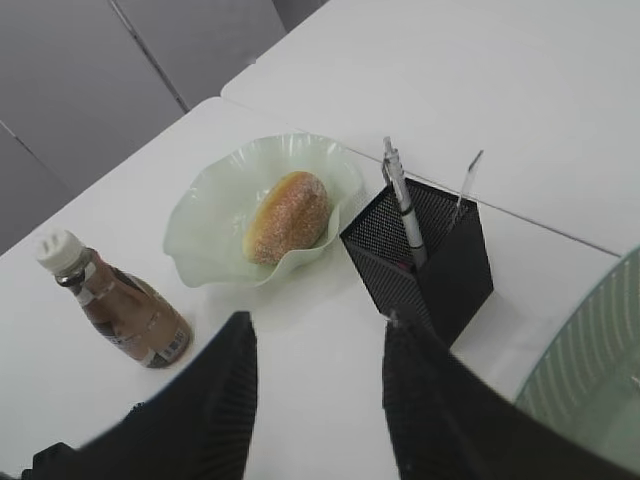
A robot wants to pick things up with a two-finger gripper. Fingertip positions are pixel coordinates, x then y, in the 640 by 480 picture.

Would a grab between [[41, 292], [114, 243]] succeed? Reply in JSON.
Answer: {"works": true}

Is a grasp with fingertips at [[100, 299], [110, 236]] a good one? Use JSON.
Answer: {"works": false, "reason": "slips"}

